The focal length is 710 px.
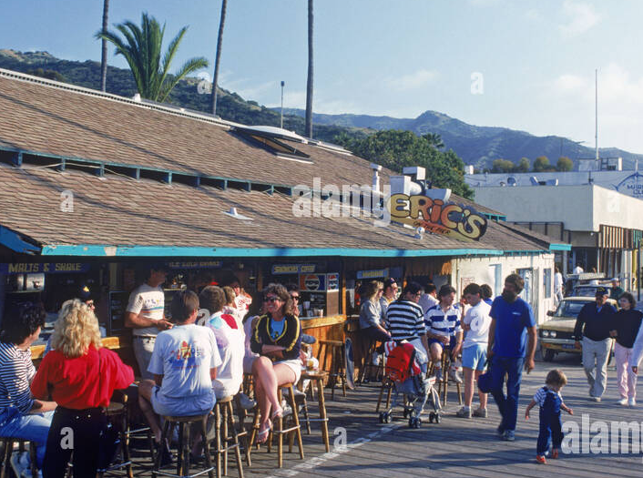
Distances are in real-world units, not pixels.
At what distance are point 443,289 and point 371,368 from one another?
10.5 ft

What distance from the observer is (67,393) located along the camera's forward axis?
489cm

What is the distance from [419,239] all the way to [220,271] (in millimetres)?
4506

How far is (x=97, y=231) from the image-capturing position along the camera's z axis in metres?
7.59

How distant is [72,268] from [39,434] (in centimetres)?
327

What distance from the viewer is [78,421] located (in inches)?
195

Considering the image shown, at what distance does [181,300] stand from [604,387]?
27.2 feet

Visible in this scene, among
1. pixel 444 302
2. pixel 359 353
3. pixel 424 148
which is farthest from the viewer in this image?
pixel 424 148

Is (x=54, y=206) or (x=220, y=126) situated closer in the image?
(x=54, y=206)

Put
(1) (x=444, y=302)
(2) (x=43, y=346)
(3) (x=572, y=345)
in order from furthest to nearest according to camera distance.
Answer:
(3) (x=572, y=345) > (1) (x=444, y=302) > (2) (x=43, y=346)

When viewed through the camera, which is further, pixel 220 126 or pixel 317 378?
pixel 220 126

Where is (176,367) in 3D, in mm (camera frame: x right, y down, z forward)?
(-1180, 1047, 5798)

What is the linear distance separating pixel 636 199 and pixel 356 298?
4011cm

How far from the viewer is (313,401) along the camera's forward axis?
10.8 m

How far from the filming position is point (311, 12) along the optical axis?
37.8m

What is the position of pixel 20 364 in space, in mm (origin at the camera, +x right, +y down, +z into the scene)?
(-2333, 976, 5558)

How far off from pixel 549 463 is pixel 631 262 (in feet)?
149

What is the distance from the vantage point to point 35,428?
5.56 metres

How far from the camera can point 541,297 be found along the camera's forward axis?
23.5 metres

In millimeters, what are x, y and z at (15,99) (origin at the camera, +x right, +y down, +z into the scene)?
(-4898, -2238, 11533)

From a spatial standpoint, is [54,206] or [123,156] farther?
[123,156]

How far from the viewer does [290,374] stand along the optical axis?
7669 mm

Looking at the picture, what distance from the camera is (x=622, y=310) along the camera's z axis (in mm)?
10713
